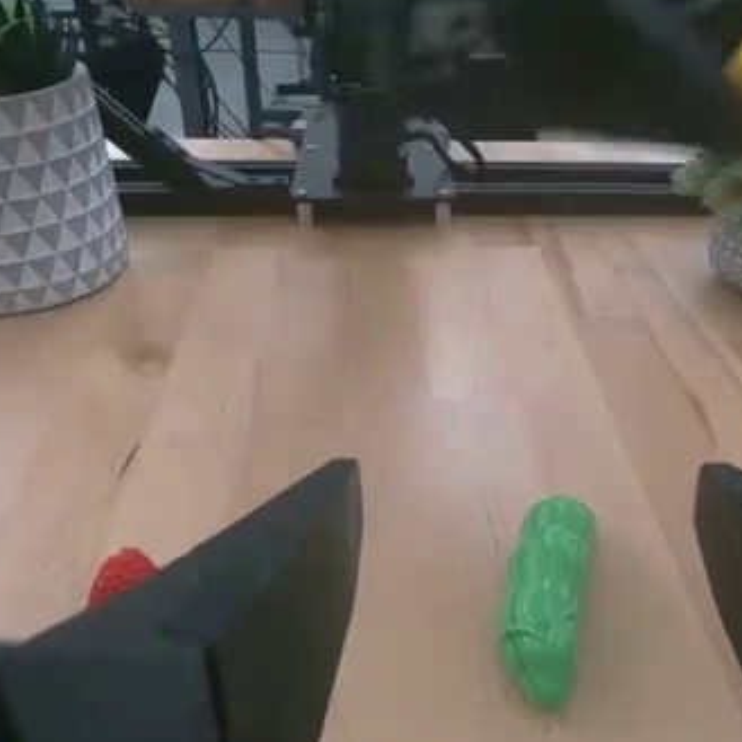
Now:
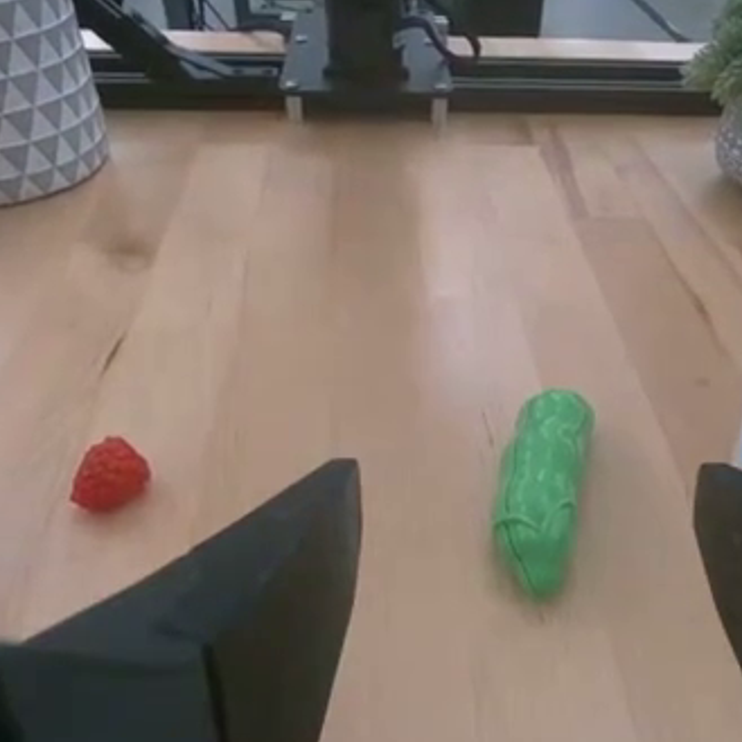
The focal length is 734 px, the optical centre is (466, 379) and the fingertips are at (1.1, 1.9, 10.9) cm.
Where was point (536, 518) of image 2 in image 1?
[542, 629]
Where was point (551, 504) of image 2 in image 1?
[556, 614]
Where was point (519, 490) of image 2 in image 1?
[525, 600]
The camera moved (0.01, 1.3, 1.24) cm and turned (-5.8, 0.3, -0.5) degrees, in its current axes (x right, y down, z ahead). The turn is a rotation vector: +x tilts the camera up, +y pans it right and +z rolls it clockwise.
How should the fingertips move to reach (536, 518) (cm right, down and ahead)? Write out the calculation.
Same point in image 1: (542, 629)
Lens distortion: small
Corrected for the turn = (542, 629) rotated by (5.8, -0.3, 0.5) degrees = (534, 549)
Shift in y = 549 - 518 = 31 px
Pixels from centre = 549 - 379 = 170 px
Depth = (focal length · move down - pixels from centre · move ahead) / shift = (734 · 1.3 - 170 · 1.24) / 31 = (954.2 - 210.8) / 31 = 743.4 / 31 = 24.0 cm
Right of the camera = (x - centre x) · depth / focal length = (536 - 466) · 24.0 / 734 = 2.3 cm
Down from the camera = (y - centre y) · depth / focal length = (518 - 379) · 24.0 / 734 = 4.5 cm
From the fingertips = (right, down, depth) - fingertips = (2.3, 4.5, 24.0) - (1.1, 1.9, 10.9) = (1.2, 2.6, 13.1) cm
Between the fingers? no
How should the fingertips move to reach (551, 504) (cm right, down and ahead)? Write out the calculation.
Same point in image 1: (556, 614)
Lens distortion: small
Corrected for the turn = (556, 614) rotated by (5.8, -0.3, 0.5) degrees = (548, 535)
Shift in y = 535 - 504 = 31 px
Pixels from centre = 535 - 379 = 156 px
Depth = (focal length · move down - pixels from centre · move ahead) / shift = (734 · 1.3 - 156 · 1.24) / 31 = (954.2 - 193.44) / 31 = 760.76 / 31 = 24.5 cm
Right of the camera = (x - centre x) · depth / focal length = (551 - 466) · 24.5 / 734 = 2.8 cm
Down from the camera = (y - centre y) · depth / focal length = (504 - 379) · 24.5 / 734 = 4.2 cm
From the fingertips = (right, down, depth) - fingertips = (2.8, 4.2, 24.5) - (1.1, 1.9, 10.9) = (1.7, 2.3, 13.6) cm
Between the fingers? no
